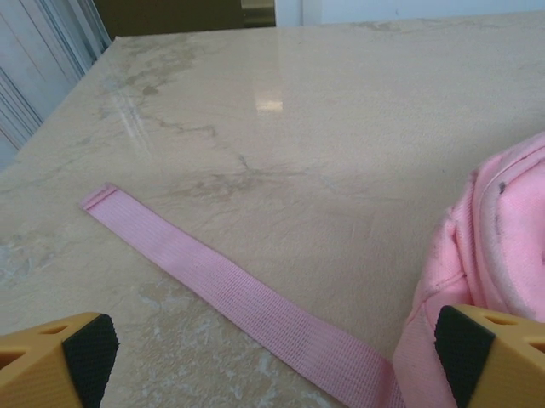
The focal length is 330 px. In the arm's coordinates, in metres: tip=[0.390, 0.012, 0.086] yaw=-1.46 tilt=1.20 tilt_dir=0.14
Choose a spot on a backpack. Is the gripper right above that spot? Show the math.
Backpack: pixel (502, 246)
Going straight down, the gripper lands at: (284, 387)
Offset right in the picture ≈ 0.074 m
Offset up in the picture ≈ 0.023 m
Picture right, in the arm's axes = (cos(yaw), sin(yaw)) = (cos(-1.46), sin(-1.46)) = (0.111, -0.994)
Picture up, in the arm's axes = (-sin(yaw), cos(yaw)) = (0.994, 0.111)
Move = offset right × picture right + offset up × picture up = 0.074 × (0.111, -0.994) + 0.023 × (0.994, 0.111) = (0.031, -0.071) m
Target = tip + move = (0.390, 0.012) + (0.031, -0.071) = (0.421, -0.059) m
Distance to move = √(0.031² + (-0.071)²) = 0.077 m
Lined up (within 0.02 m)? 0.077 ≥ 0.02, so no
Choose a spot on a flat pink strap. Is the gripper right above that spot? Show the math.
Flat pink strap: pixel (230, 289)
Going straight down, the gripper lands at: (284, 387)
Offset right in the picture ≈ -0.028 m
Offset up in the picture ≈ 0.047 m
Picture right, in the arm's axes = (cos(yaw), sin(yaw)) = (cos(-1.46), sin(-1.46)) = (0.111, -0.994)
Picture up, in the arm's axes = (-sin(yaw), cos(yaw)) = (0.994, 0.111)
Move = offset right × picture right + offset up × picture up = -0.028 × (0.111, -0.994) + 0.047 × (0.994, 0.111) = (0.044, 0.033) m
Target = tip + move = (0.390, 0.012) + (0.044, 0.033) = (0.434, 0.045) m
Distance to move = √(0.044² + 0.033²) = 0.055 m
Lined up (within 0.02 m)? 0.055 ≥ 0.02, so no
